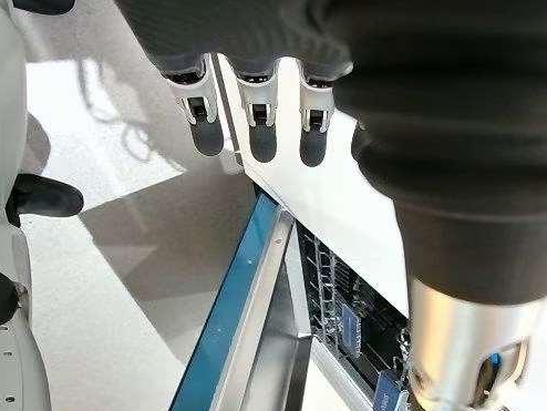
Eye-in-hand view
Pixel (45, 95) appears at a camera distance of 59.9 centimetres.
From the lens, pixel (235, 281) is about 52.2 centimetres away.
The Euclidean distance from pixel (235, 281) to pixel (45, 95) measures 43.6 centimetres.
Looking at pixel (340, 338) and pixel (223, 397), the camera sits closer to pixel (223, 397).
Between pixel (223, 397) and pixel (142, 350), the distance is 63.9 centimetres.
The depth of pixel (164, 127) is 69.2 centimetres.
